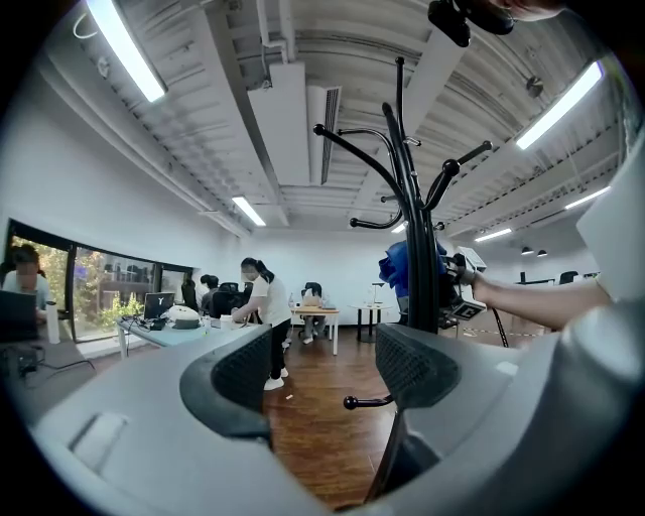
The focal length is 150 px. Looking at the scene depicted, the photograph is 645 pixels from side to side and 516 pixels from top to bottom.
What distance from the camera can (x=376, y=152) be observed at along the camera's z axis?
1.845m

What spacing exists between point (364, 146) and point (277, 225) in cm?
292.5

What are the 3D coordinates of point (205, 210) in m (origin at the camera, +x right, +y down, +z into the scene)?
(-2.222, -0.811, 2.355)

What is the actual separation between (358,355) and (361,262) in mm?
2184

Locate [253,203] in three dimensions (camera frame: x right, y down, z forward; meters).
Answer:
(-1.660, -1.184, 3.277)

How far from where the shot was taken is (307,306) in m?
2.655

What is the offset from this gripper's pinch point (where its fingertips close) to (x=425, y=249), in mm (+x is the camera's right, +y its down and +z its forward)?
(164, -61, 122)

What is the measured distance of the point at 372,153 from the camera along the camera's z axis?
6.143 ft

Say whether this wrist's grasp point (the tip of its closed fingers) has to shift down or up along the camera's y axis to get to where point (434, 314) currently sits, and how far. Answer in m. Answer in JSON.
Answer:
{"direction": "down", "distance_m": 0.048}

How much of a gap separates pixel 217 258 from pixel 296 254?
7.107ft

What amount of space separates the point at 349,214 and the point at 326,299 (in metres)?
2.160

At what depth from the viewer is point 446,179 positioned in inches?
5.83

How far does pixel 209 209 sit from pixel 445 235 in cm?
612.4

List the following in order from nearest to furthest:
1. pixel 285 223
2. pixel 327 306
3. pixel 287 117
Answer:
pixel 287 117, pixel 327 306, pixel 285 223

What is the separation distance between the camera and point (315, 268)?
376.3 centimetres

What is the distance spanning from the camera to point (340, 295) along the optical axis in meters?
3.636

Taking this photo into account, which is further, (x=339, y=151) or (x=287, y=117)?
(x=339, y=151)

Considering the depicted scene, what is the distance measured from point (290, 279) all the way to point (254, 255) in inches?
46.49

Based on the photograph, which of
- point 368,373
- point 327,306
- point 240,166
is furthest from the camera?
point 327,306

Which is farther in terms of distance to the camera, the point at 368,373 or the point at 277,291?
the point at 368,373

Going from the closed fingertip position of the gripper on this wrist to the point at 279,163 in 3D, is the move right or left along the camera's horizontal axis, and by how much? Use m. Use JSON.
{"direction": "left", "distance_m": 0.579}

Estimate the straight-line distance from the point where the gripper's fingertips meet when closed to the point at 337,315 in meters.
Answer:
2.469

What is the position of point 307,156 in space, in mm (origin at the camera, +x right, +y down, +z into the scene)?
(-199, -1159, 1635)

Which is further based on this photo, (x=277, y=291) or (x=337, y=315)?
(x=337, y=315)

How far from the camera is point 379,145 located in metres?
1.717

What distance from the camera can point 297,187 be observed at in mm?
2773

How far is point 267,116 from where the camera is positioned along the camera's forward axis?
108.0cm
